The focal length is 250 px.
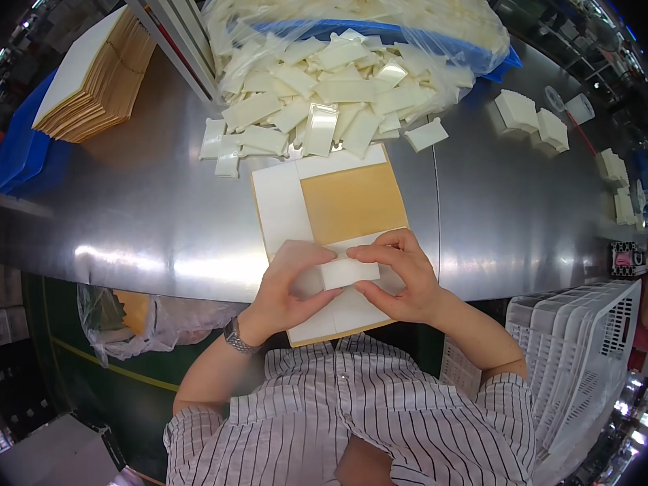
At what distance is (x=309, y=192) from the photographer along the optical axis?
0.367 m

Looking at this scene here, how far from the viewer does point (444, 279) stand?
36.4cm

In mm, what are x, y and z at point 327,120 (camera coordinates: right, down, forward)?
(6, -185, 346)

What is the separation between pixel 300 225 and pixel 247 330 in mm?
165

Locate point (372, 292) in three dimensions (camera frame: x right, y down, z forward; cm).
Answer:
(5.7, 5.8, 28.9)

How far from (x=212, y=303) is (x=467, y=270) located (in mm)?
736

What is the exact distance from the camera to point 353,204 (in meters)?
0.366

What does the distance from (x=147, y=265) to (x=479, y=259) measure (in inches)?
22.35

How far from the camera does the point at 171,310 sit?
59.4 cm

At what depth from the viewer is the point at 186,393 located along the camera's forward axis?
0.974 feet

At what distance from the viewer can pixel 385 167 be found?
1.214ft

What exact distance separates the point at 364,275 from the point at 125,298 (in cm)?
107.8

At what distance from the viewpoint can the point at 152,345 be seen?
0.549 meters

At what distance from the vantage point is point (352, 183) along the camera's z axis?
14.43 inches

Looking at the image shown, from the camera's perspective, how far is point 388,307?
283mm

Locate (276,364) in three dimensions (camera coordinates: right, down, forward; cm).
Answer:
(-9.1, 23.7, 44.2)
